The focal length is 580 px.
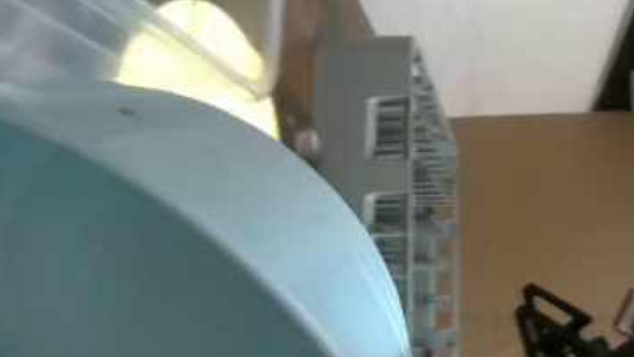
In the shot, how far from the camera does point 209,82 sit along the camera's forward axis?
383 mm

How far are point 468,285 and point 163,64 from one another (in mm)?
928

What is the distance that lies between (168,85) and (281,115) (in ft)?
0.545

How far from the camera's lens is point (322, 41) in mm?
609

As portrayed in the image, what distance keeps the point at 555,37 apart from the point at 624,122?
0.350 metres

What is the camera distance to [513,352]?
3.504 feet

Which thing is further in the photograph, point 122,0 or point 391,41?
point 391,41

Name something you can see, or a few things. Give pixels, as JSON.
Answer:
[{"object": "bowl", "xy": [99, 292]}]

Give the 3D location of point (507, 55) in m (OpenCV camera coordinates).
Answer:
(0.314, -0.203, 0.920)

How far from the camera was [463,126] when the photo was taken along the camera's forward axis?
1203 millimetres

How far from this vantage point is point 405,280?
1.728 ft

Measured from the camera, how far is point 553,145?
112.4 centimetres

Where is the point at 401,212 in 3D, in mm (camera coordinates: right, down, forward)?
(81, 33, 541)

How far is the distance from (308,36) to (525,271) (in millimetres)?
738

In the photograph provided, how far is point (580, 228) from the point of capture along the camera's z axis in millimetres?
1069

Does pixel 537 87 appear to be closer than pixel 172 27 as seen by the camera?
No

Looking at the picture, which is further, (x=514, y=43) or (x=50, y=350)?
(x=514, y=43)

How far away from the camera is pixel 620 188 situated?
1.057 meters
